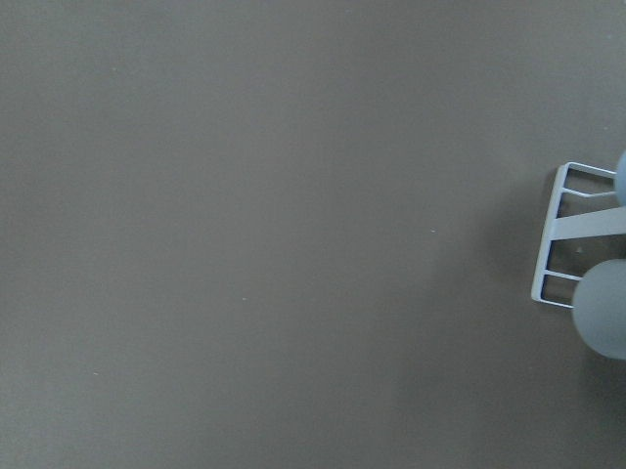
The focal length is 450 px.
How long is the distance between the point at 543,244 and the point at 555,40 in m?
0.213

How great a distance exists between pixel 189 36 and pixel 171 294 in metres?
0.261

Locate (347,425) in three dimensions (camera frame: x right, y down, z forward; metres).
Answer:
(0.032, 0.177, 0.426)

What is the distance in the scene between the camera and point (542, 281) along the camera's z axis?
1.444ft

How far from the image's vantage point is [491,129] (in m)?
0.455

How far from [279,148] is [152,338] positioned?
0.221 metres

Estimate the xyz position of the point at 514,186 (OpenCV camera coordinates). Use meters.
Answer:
(0.199, -0.051, 0.450)

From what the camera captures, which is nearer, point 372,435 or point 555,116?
point 372,435

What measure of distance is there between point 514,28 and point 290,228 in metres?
0.309

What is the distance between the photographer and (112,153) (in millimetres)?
450

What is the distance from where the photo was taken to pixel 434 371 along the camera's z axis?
1.418ft

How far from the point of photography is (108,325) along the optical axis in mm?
433

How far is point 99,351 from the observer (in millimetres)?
431

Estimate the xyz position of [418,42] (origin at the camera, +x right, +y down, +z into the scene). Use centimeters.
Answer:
(10.7, -19.9, 46.4)

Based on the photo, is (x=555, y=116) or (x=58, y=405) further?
(x=555, y=116)

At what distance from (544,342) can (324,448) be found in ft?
0.765

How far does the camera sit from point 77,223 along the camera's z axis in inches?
17.44

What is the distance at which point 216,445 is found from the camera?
1.389 feet

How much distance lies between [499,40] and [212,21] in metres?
0.294

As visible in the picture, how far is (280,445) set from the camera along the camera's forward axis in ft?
1.391
